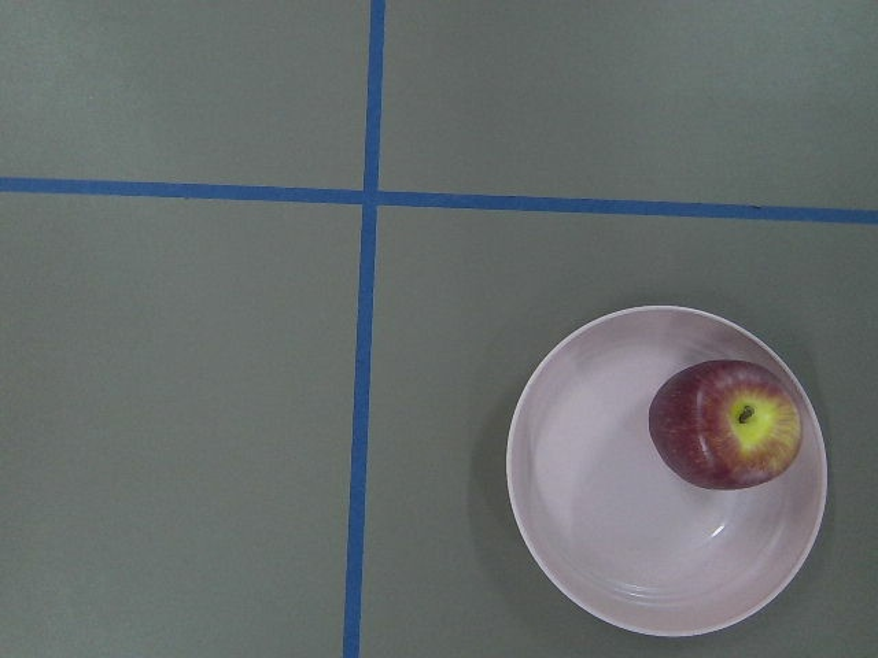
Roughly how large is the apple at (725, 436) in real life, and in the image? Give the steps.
True size ~ 7.3 cm
Edges: (725, 359), (725, 488)
Size in the image = 488 - 359 = 129 px
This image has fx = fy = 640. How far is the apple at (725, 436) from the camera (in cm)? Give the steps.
Depth = focal length * true size / size in the image = 640 * 7.3 / 129 = 36.2 cm
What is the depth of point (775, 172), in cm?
44.8
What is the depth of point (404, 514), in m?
0.412
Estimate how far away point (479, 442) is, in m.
0.419
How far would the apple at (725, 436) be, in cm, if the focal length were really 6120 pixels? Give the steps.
Depth = focal length * true size / size in the image = 6120 * 7.3 / 129 = 346.3 cm
